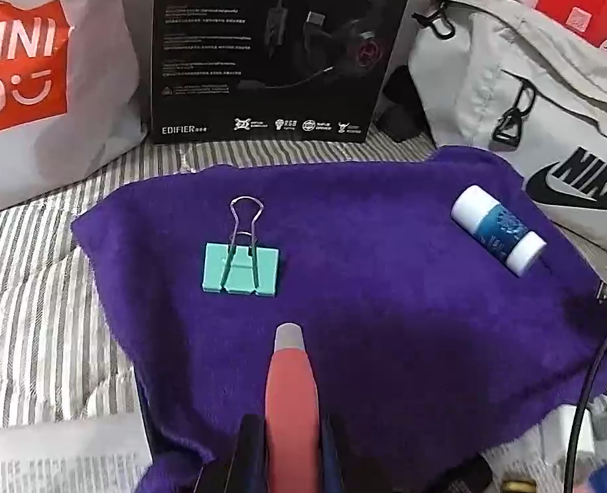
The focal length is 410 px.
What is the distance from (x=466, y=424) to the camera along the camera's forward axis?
0.632 feet

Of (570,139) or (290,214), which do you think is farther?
(570,139)

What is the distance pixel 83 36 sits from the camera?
19.7 cm

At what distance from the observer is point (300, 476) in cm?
9.7

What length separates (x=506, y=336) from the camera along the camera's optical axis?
244 millimetres

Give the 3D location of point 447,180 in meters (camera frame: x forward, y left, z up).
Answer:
(0.330, -0.121, 0.060)

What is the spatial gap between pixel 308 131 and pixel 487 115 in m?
0.17

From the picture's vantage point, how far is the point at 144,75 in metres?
0.32

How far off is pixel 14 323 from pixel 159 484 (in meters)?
0.15

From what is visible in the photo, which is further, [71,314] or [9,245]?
[9,245]

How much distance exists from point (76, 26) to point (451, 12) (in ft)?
1.12

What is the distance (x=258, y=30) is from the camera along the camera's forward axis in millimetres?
299

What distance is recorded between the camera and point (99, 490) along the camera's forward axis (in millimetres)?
138

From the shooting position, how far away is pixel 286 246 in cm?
26.6

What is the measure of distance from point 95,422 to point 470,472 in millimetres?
186

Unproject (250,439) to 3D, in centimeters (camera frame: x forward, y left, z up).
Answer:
(9.5, 1.4, -4.9)

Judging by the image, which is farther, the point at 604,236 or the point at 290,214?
the point at 604,236

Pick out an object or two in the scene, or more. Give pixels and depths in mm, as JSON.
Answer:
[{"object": "red-and-grey utility knife", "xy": [291, 458], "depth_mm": 100}]
